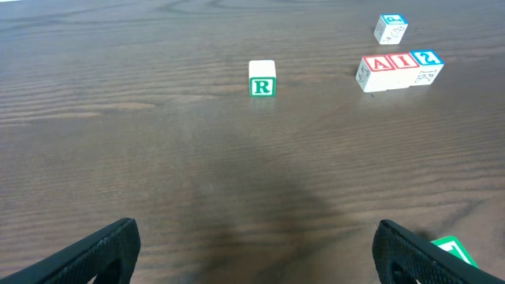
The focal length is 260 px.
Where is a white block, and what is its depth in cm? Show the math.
Pixel: (430, 62)
Opposite edges: (427, 50), (427, 84)
Span in pixels = 84 - 50 = 34 px
True span ≈ 4.1 cm
Distance from the camera = focal length × true span / span in pixels = 260 × 4.1 / 34 = 31.4 cm
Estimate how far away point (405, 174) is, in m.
0.237
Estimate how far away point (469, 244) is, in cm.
19.9
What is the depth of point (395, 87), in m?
0.309
